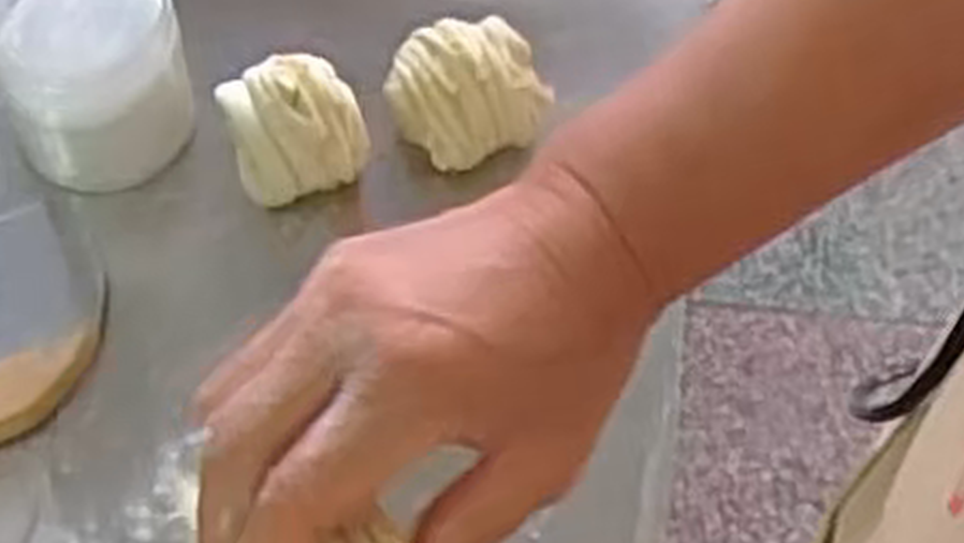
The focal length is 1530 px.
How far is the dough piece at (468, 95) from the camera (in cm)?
72.1
